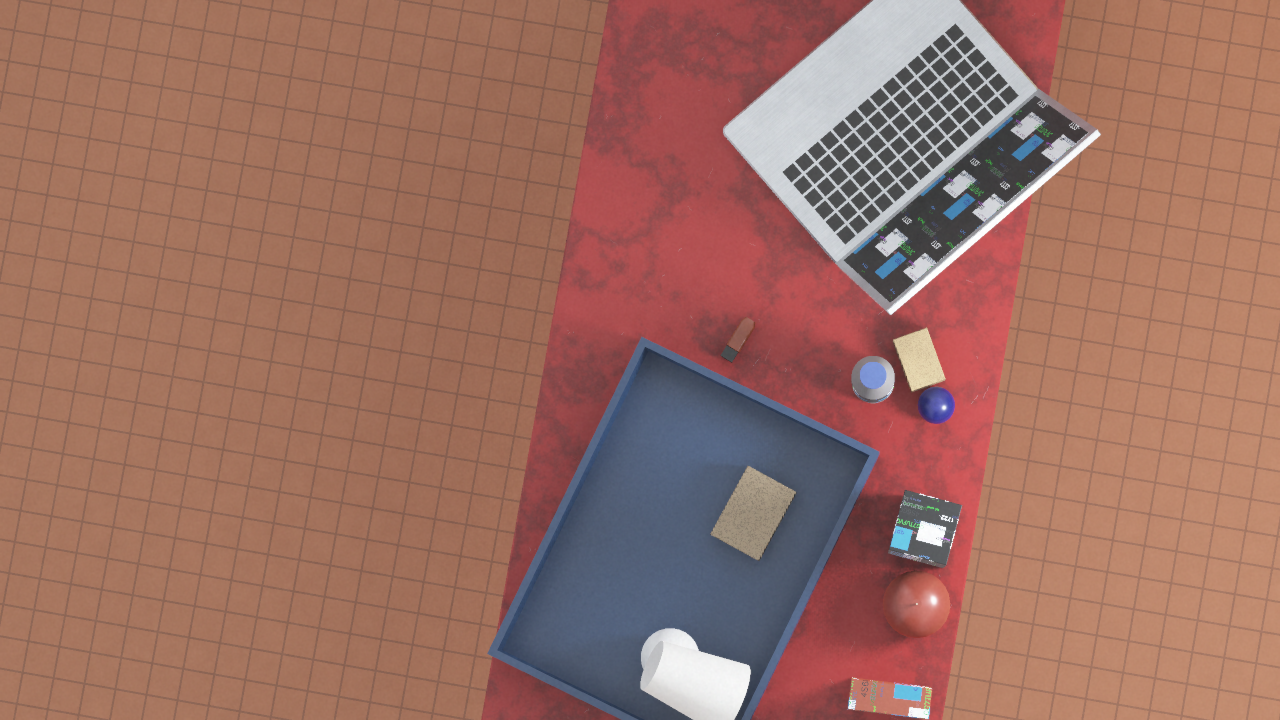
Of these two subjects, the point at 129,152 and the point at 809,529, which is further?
the point at 129,152

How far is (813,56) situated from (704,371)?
1.290ft

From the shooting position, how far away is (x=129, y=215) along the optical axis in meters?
5.599

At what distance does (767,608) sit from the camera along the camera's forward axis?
190.93 inches

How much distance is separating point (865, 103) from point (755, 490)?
0.465 metres

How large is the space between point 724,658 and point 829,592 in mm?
166

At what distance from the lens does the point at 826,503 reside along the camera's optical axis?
485.4 centimetres

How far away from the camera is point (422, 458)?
5557 mm

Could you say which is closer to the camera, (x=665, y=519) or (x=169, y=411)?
(x=665, y=519)

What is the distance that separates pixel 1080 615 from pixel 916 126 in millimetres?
906

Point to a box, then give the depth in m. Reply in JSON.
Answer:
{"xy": [753, 513], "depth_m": 4.825}

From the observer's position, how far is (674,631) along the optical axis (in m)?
4.806

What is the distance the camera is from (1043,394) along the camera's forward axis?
5519mm

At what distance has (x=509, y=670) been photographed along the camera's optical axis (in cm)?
486.4

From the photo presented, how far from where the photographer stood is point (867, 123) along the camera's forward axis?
487.0cm

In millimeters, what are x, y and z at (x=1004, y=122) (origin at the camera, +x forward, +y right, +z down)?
(4854, 418, -273)

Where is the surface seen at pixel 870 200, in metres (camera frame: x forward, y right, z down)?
(4.865, 0.265, -0.184)

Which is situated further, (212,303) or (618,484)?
(212,303)
